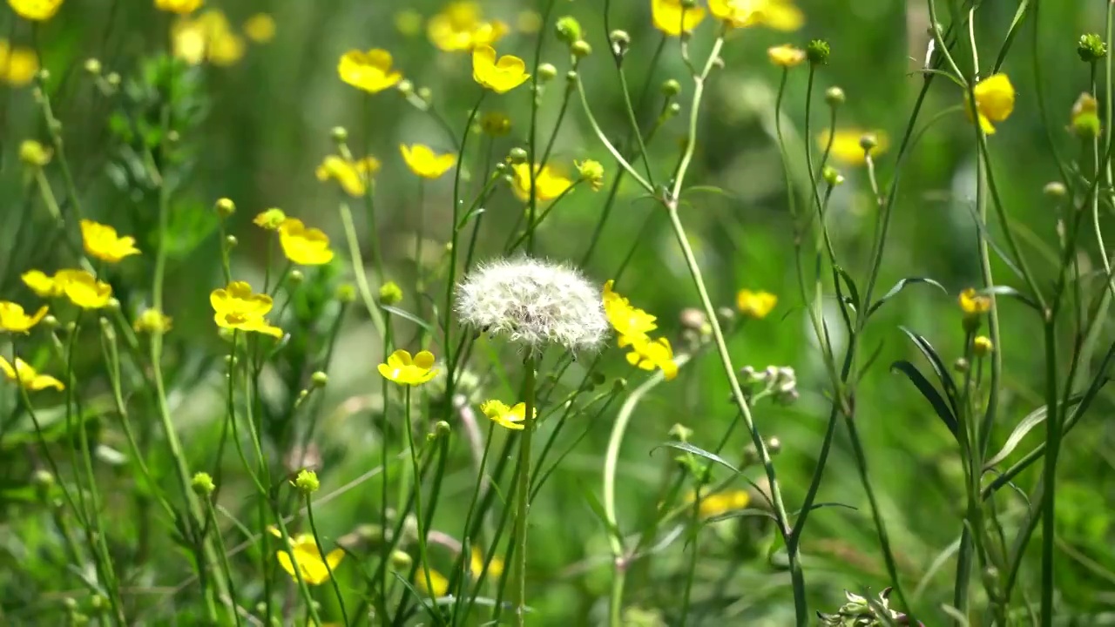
How long is the white dandelion puff from one end to the other? Reply in plain English.

The estimated length of the white dandelion puff is 0.043 m.

In the real world, how long is the yellow buttercup flower at <307, 559>? Reply in plain English.

The overall length of the yellow buttercup flower at <307, 559> works out to 0.024 m.

camera to the white dandelion puff distance pls
Reply in plain English.

Along the camera's viewing axis, the white dandelion puff is 0.520 m out.

I'd like to know the distance between the dark green leaf at <901, 288> and the white dandelion puff at <533, 304>. Reply in plain English.

Straight-line distance, the dark green leaf at <901, 288> to the white dandelion puff at <533, 304>: 0.103 m.

